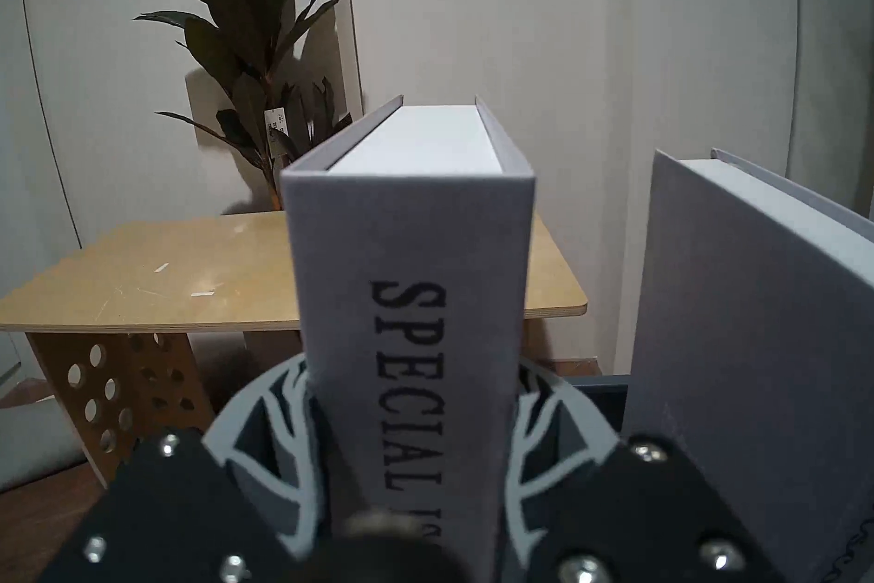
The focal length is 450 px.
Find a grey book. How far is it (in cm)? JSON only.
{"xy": [411, 208], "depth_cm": 8.5}
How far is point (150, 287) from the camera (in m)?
0.863
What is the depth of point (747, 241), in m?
0.132
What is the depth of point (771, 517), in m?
0.112
